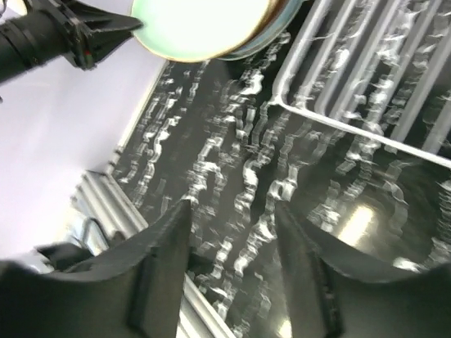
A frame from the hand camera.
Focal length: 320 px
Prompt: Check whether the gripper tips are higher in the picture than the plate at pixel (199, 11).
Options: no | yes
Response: no

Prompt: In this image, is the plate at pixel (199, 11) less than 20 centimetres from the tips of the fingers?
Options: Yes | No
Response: No

